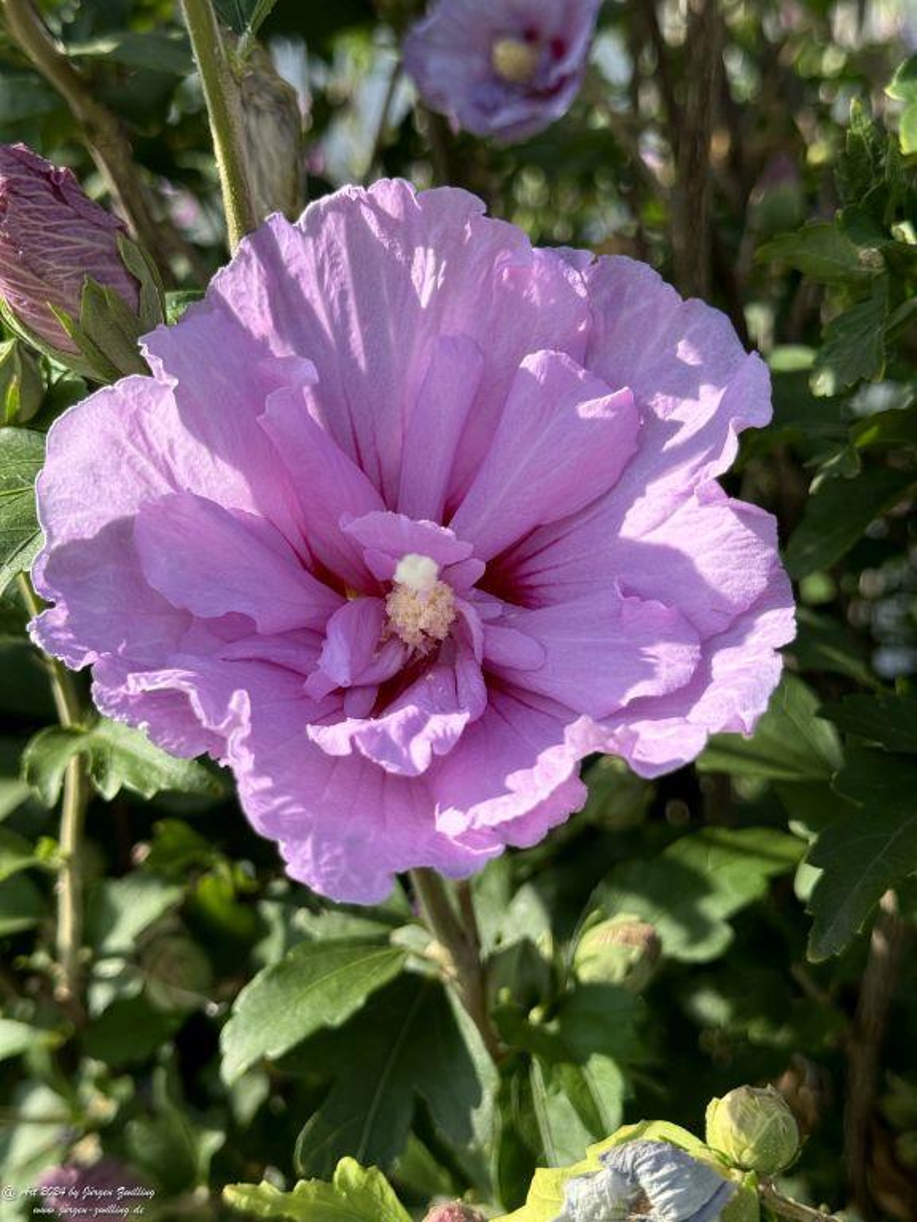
**Given the flower stem at x=67, y=825 and the green seed pod at x=753, y=1130, return the one farther from the camera.
1. the flower stem
2. the green seed pod**
1

**Is the gap between the camera and the ruffled petal at x=546, y=452 smaller than 20 centimetres?
1. No
2. Yes**
1

**Relative to the camera, is the brown twig at x=870, y=1047 nearer than pixel x=675, y=417?
1. No
2. Yes**
1

